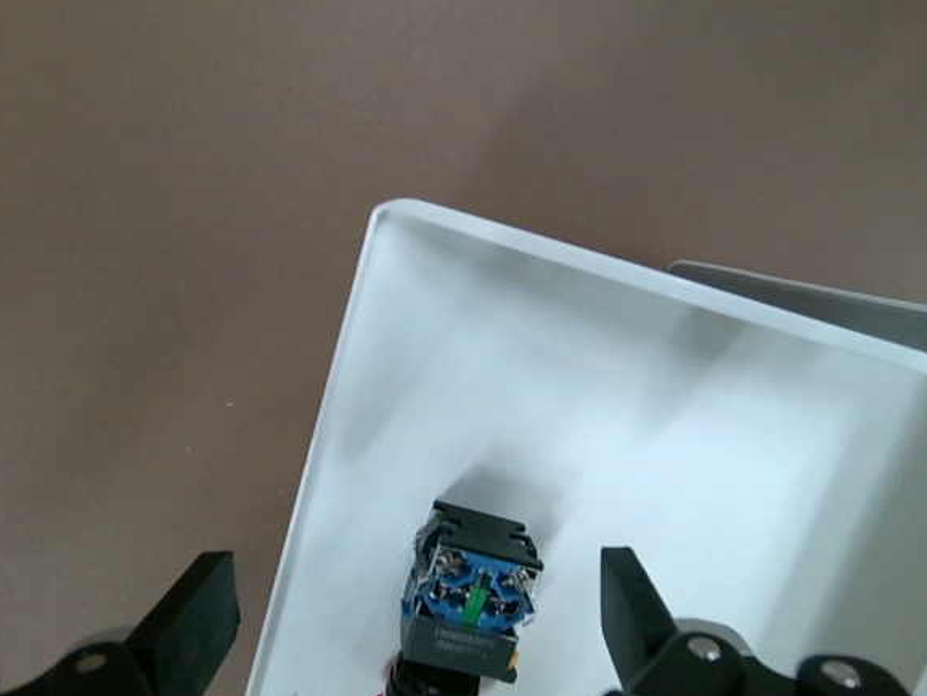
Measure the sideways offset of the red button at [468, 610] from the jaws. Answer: Approximately 13mm to the right.
